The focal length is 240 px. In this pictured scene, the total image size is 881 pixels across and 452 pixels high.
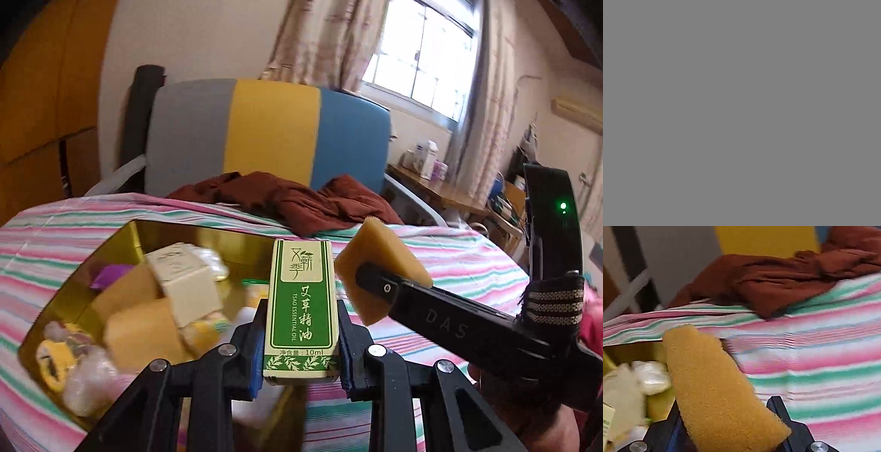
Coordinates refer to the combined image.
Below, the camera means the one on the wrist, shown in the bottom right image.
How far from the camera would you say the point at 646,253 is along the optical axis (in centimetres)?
99.5

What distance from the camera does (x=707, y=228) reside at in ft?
2.890

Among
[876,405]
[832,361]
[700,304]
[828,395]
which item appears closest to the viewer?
[876,405]

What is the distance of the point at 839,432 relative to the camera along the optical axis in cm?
18.8

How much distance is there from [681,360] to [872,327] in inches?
10.45

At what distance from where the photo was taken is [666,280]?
1036 mm

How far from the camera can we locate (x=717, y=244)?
0.905 m

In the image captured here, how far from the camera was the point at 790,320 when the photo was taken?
341 millimetres

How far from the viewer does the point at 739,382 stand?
0.093m

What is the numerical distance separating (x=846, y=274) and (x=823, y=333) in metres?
0.130

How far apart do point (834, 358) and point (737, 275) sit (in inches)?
8.41

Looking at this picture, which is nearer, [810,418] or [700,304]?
[810,418]

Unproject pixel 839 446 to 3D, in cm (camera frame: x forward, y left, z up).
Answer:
(17.8, -8.4, -9.2)

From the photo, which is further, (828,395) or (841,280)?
(841,280)

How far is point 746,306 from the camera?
404 millimetres

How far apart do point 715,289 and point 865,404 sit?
1.070 feet

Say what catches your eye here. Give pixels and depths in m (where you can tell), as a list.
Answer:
- tin (627,358)
- yellow sponge (720,401): 0.087 m

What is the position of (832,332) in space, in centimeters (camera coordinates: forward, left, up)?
(29.3, -11.8, 0.8)
